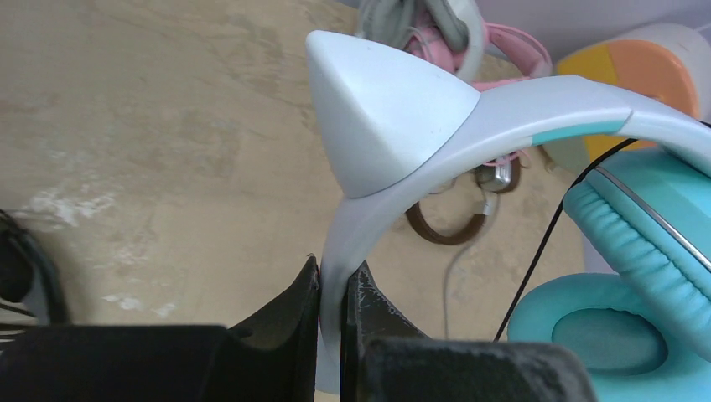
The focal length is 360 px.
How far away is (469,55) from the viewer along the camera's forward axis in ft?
1.483

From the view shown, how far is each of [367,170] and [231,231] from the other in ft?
1.261

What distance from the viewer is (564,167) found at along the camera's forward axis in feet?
2.297

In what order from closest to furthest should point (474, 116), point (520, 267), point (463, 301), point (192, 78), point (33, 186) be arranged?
point (474, 116), point (33, 186), point (192, 78), point (463, 301), point (520, 267)

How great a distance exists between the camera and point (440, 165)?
90 millimetres

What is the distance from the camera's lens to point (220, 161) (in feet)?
1.471

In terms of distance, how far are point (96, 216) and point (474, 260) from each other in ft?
1.779

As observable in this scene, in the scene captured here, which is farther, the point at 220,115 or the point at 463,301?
the point at 463,301

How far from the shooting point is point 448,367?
32mm

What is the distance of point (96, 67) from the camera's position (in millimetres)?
400

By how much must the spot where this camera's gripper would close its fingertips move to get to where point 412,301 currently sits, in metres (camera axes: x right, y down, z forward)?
(0.088, 0.124, 0.406)

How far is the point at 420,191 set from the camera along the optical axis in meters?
0.095

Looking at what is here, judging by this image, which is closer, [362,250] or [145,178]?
[362,250]

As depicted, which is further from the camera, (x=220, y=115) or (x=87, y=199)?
(x=220, y=115)

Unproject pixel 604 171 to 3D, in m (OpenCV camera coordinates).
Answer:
(0.081, -0.011, 0.119)

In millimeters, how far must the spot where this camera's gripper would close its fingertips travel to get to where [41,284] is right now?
329

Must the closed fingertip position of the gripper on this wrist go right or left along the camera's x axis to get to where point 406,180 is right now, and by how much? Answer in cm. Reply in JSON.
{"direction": "right", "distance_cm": 2.0}

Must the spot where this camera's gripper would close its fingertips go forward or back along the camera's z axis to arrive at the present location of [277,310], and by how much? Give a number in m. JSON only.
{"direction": "back", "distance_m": 0.060}

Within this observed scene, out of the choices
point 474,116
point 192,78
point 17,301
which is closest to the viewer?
point 474,116

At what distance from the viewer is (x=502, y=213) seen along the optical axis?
0.667 m

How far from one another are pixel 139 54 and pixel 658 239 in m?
0.507

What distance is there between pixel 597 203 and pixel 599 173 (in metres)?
0.010

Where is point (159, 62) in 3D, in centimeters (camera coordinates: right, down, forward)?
(-24.2, -17.1, 43.0)

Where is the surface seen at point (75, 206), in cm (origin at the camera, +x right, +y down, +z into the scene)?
(-30.1, 0.2, 37.5)

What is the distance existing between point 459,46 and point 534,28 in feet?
0.908

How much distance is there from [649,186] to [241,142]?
1.430ft

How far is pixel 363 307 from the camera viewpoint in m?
0.090
